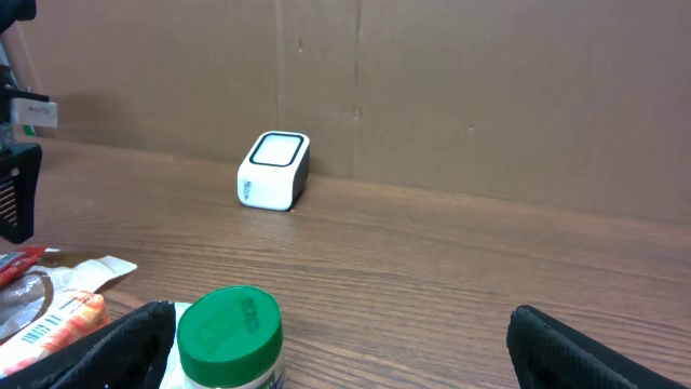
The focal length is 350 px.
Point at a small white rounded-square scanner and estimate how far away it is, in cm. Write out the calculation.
Location: (274, 168)
Edges: (241, 166), (307, 174)
Size in pixels = √((307 - 241)² + (174 - 166)²) = 66 px
Physical size ≈ 10.4 cm
Depth = focal length · physical size / size in pixels = 350 · 10.4 / 66 = 55.2 cm
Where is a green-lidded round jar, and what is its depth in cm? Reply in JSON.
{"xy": [229, 327], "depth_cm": 22.3}
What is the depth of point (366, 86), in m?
0.58
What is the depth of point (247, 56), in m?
0.62
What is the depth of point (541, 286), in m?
0.39
